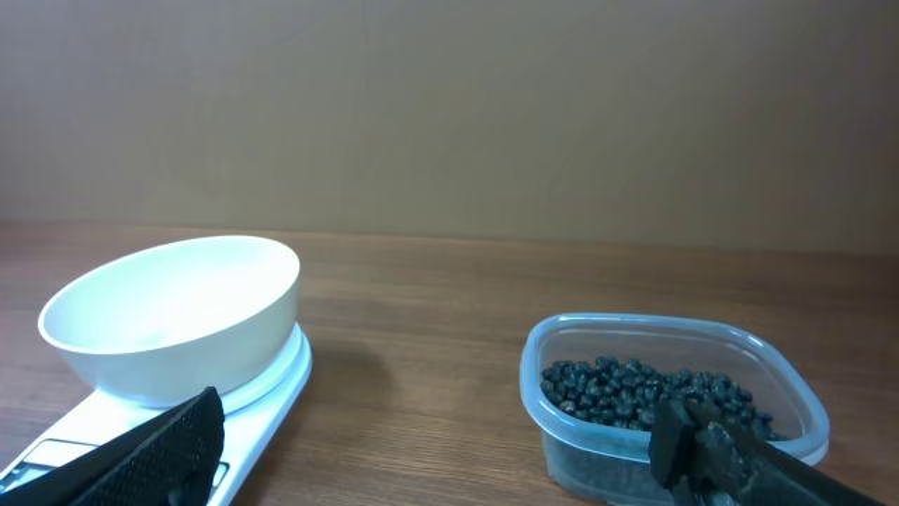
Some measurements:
I need to move sideways to line up with the white scale @ (257, 402), and the move is 136 mm left.
To be level with the white scale @ (257, 402), the gripper must still advance 180 mm.
The left-right offset of the white bowl @ (166, 325) with respect to the end effector is 237 mm left.
